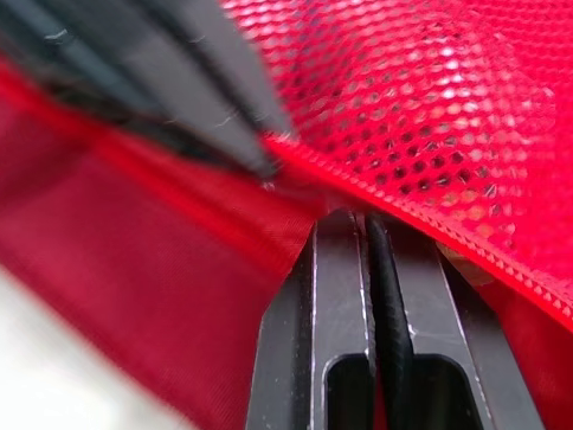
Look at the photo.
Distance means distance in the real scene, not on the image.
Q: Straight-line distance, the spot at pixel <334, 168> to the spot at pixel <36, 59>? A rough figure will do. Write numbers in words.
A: five centimetres
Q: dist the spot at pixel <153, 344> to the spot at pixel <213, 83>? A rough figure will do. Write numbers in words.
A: six centimetres
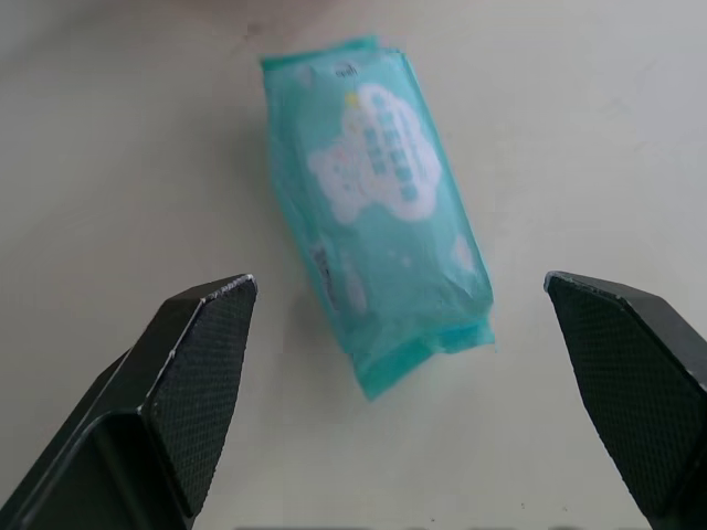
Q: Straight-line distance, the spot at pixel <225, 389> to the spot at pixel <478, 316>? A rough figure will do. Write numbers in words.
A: seven centimetres
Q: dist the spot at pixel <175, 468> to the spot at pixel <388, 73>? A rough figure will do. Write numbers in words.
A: eleven centimetres
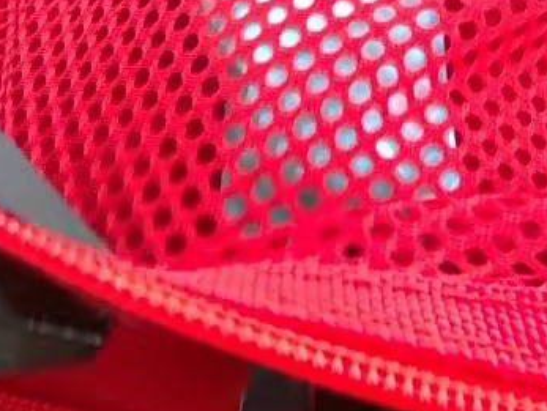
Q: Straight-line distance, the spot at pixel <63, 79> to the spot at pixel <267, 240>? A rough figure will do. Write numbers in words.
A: five centimetres
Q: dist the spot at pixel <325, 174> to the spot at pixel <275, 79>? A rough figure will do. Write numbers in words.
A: two centimetres
